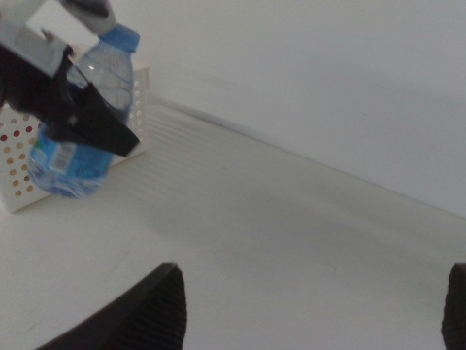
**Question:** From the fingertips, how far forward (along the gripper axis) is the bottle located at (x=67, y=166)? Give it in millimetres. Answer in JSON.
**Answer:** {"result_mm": 261}

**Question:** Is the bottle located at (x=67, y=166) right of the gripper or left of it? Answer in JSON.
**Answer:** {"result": "left"}

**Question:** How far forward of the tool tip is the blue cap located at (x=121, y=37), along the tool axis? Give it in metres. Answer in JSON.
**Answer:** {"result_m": 0.336}

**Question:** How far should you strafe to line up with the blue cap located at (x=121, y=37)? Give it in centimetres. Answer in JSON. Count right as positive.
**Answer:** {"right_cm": -17.2}

